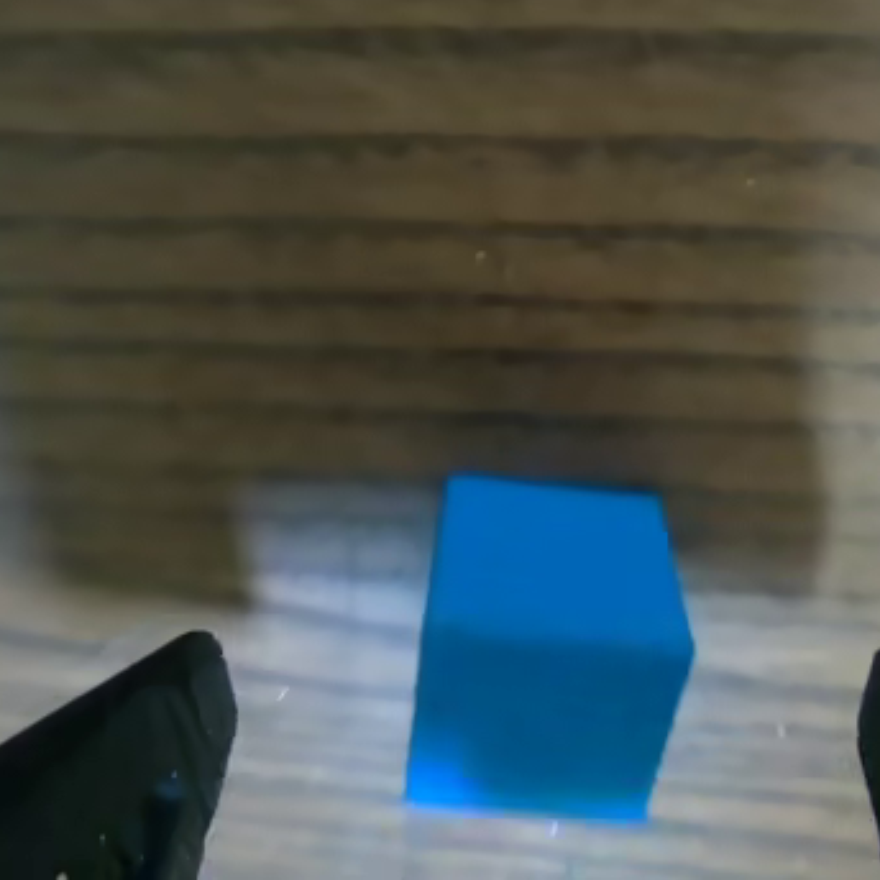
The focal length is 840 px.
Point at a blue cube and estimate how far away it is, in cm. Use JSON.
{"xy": [551, 648], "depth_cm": 8.0}
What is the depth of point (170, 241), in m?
0.09
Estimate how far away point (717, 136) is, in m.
0.08
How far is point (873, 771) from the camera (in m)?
0.08
